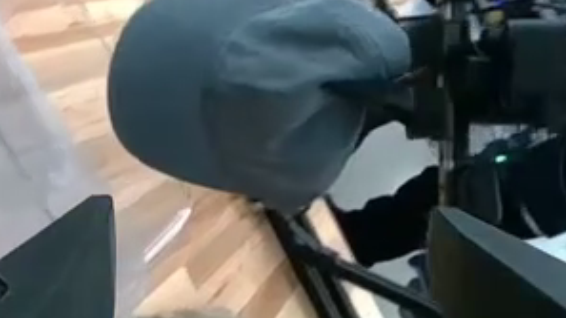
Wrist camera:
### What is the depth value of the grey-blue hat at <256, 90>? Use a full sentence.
From the lens, the grey-blue hat at <256, 90> is about 0.382 meters away.

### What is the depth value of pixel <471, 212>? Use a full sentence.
From the lens, pixel <471, 212> is about 0.382 meters away.

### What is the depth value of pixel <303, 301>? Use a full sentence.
From the lens, pixel <303, 301> is about 0.863 meters away.

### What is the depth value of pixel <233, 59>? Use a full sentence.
From the lens, pixel <233, 59> is about 0.384 meters away.

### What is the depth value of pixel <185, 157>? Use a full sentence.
From the lens, pixel <185, 157> is about 0.411 meters away.

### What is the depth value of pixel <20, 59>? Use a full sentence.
From the lens, pixel <20, 59> is about 0.382 meters away.

